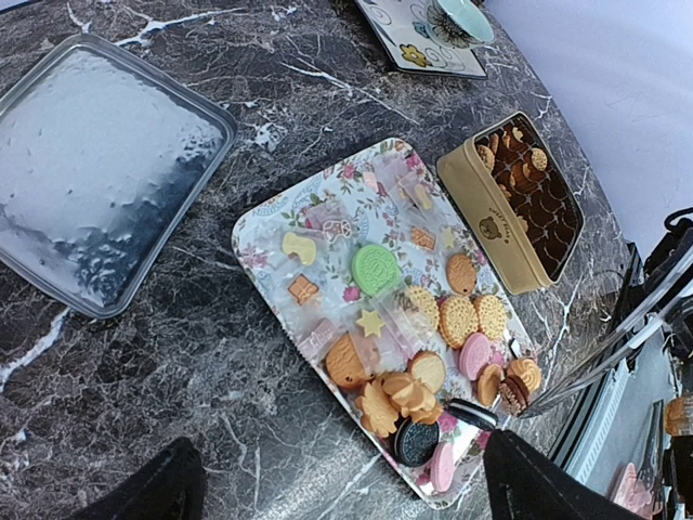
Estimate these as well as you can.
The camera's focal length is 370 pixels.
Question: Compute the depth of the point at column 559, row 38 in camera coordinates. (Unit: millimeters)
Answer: About 645 mm from the camera.

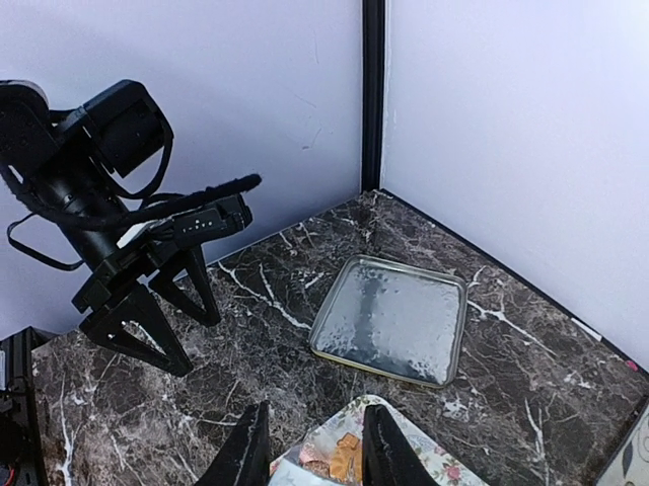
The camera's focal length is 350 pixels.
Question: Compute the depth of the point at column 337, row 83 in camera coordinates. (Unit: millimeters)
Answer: About 575 mm from the camera.

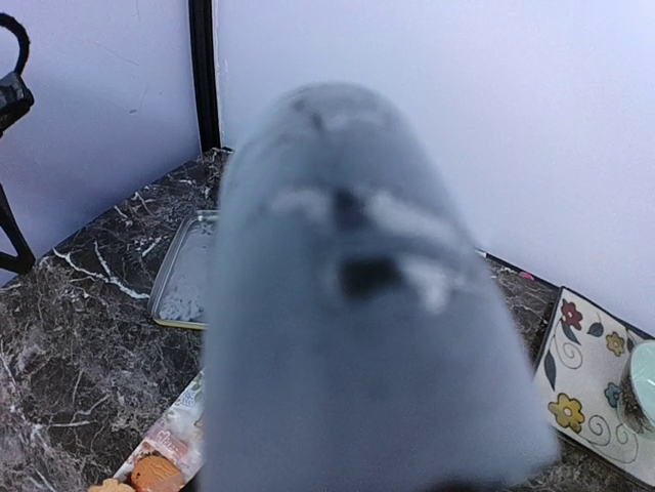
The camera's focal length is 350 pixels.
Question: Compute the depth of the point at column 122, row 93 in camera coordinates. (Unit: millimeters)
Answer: About 456 mm from the camera.

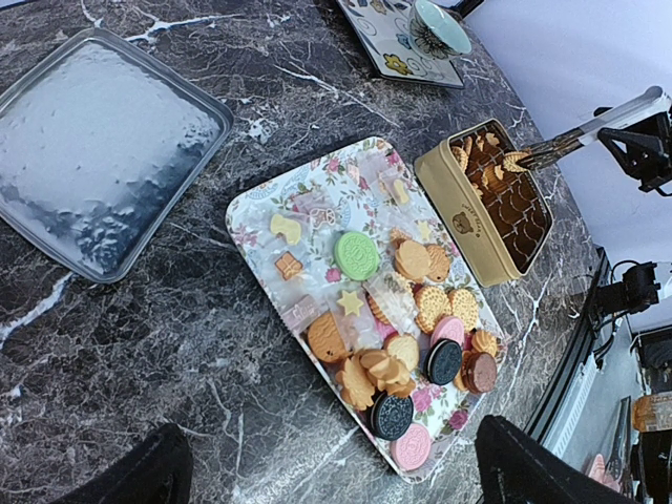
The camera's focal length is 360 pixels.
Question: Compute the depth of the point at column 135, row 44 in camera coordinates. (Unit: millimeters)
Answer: About 273 mm from the camera.

